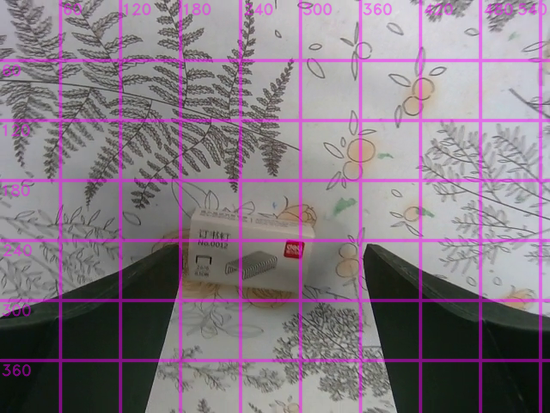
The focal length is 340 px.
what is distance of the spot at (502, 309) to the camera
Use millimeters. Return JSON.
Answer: {"value_mm": 80}
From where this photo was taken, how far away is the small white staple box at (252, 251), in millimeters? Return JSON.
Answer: {"value_mm": 150}
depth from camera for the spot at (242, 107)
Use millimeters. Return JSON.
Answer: {"value_mm": 143}
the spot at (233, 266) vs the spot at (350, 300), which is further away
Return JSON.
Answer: {"value": "spot at (350, 300)"}
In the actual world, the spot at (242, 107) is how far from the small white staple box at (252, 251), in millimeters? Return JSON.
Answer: {"value_mm": 62}
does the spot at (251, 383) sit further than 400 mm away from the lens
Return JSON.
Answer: {"value": false}
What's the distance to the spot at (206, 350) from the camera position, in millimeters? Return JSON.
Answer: {"value_mm": 187}
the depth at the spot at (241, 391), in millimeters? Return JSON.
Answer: {"value_mm": 200}
